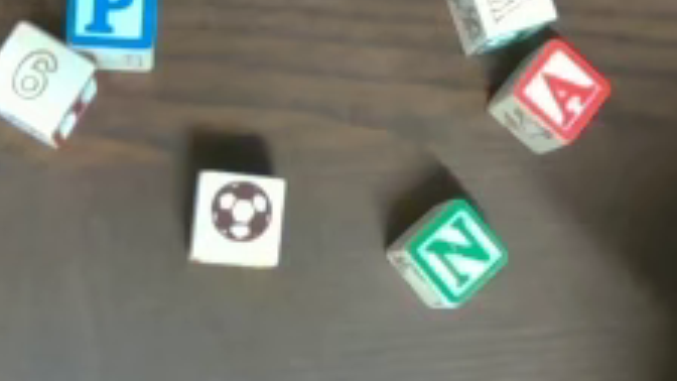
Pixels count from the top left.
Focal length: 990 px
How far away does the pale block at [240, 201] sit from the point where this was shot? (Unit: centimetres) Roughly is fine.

approx. 34 centimetres

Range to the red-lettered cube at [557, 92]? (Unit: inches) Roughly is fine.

approx. 14 inches

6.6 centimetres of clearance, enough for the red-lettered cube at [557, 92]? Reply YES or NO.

YES

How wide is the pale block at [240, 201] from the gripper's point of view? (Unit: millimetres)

approx. 30 millimetres

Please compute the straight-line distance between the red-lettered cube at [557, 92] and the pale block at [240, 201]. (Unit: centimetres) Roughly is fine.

approx. 13 centimetres

